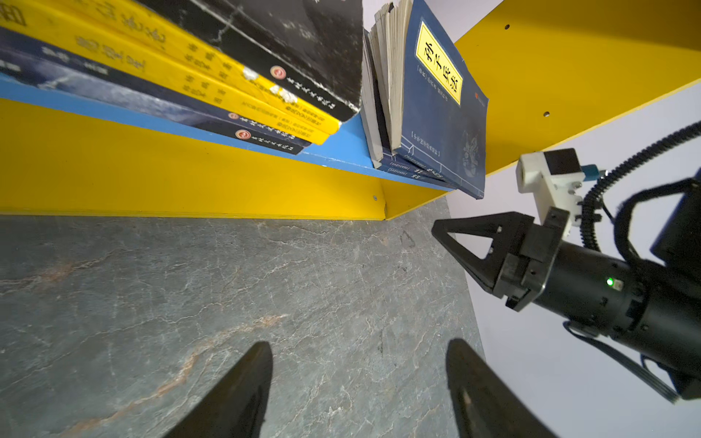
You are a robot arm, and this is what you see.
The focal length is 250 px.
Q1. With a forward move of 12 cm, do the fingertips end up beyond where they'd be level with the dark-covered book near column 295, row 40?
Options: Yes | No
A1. Yes

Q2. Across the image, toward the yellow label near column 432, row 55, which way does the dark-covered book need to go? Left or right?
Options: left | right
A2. right

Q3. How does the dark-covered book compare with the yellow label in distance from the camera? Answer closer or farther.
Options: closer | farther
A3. closer

